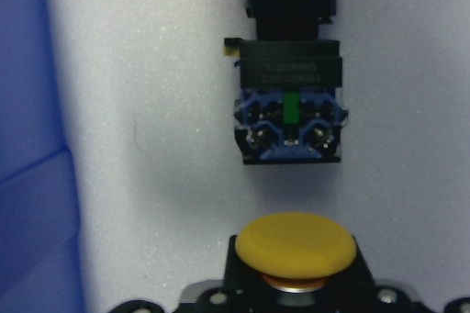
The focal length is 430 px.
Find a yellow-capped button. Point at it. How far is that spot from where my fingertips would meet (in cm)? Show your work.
Where the fingertips would meet: pixel (298, 259), depth ~ 16.0 cm
Yellow-capped button: pixel (285, 245), depth ~ 13.6 cm
Ahead = object depth - fingertip depth = 13.6 - 16.0 = -2.4 cm
Right of the fingertips ~ -0.6 cm
Down from the fingertips ~ -1.3 cm
Total distance = sqrt(ahead**2 + right**2 + down**2) = sqrt((-2.4)**2 + (-0.6)**2 + (-1.3)**2) = 2.8 cm
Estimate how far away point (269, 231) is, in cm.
14.4
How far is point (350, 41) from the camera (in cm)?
16.4
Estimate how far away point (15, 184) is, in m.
0.129
